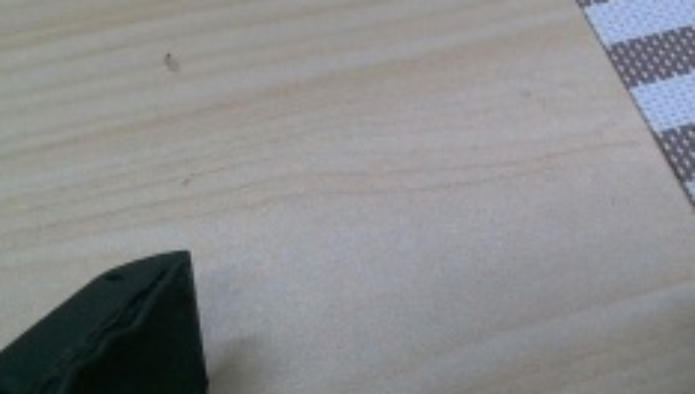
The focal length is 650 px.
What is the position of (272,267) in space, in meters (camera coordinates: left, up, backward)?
(0.012, -0.012, -0.110)

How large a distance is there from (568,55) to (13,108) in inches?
4.26

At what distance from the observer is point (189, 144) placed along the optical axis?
0.13 meters

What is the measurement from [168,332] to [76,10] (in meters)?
0.09

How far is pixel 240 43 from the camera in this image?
138mm

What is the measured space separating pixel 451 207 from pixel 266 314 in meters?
0.04

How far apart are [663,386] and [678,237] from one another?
27 millimetres

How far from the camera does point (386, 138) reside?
0.398 feet

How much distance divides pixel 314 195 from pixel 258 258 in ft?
0.05

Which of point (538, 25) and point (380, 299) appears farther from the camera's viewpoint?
point (538, 25)

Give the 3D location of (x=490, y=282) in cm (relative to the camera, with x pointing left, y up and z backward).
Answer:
(-2.4, -1.4, -10.4)

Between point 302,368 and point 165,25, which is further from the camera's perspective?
point 165,25

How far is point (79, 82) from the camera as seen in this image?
0.448 ft

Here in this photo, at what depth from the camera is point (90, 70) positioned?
138 millimetres

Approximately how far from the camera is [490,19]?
0.14 m

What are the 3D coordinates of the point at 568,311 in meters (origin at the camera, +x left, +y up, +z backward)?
(-0.035, -0.018, -0.099)

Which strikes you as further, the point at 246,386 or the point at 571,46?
the point at 571,46

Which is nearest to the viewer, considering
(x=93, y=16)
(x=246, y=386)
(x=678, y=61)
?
(x=246, y=386)

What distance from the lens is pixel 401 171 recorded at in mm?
117

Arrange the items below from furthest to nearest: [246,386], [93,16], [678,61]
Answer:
[93,16] → [678,61] → [246,386]

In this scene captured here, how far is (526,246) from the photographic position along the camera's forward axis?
4.19 inches

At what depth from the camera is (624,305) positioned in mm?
99

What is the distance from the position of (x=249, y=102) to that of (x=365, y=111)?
2.2cm
